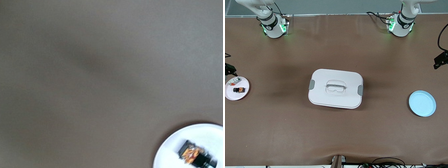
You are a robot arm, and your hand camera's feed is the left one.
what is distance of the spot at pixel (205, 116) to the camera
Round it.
around 46 centimetres
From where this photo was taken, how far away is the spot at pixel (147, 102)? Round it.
around 47 centimetres
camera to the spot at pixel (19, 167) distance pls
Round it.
around 54 centimetres
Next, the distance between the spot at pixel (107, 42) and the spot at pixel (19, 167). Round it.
around 31 centimetres
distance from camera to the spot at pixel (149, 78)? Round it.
around 46 centimetres
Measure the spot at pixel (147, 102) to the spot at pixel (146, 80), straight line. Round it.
around 4 centimetres
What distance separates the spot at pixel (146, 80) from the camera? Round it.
around 47 centimetres
